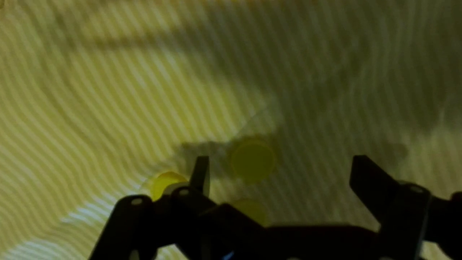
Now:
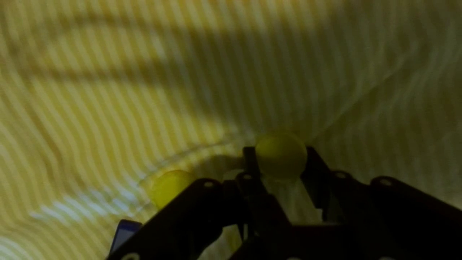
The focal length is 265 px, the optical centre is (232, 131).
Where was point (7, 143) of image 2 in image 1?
[32, 167]
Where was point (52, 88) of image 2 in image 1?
[58, 118]
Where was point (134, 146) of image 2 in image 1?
[132, 156]
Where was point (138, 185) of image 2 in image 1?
[142, 187]
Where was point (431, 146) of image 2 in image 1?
[383, 124]
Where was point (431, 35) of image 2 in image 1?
[368, 29]
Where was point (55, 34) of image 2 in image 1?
[52, 74]
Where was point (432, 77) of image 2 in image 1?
[375, 65]
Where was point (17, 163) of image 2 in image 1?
[43, 181]
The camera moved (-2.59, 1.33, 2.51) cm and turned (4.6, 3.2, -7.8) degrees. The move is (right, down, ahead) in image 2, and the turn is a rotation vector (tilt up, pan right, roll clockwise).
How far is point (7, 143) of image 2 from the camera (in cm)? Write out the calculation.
Match in image 1: (32, 167)
Lens distortion: small
Without the rotation = (32, 167) rotated by (-4.6, -3.2, 7.8) degrees = (1, 161)
Disparity in y = 161 - 143 = 18 px
Pixels from centre = 161 - 131 = 30 px
Depth = (focal length * move down - pixels from centre * move ahead) / disparity = (265 * 1.33 - 30 * 2.51) / 18 = (352.45 - 75.3) / 18 = 277.15 / 18 = 15.4 cm
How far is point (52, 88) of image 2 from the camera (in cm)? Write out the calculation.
Match in image 1: (58, 118)
Lens distortion: small
Without the rotation = (58, 118) rotated by (-4.6, -3.2, 7.8) degrees = (39, 114)
Disparity in y = 114 - 88 = 26 px
Pixels from centre = 114 - 131 = -17 px
Depth = (focal length * move down - pixels from centre * move ahead) / disparity = (265 * 1.33 - (-17) * 2.51) / 26 = (352.45 - (-42.67)) / 26 = 395.12 / 26 = 15.2 cm
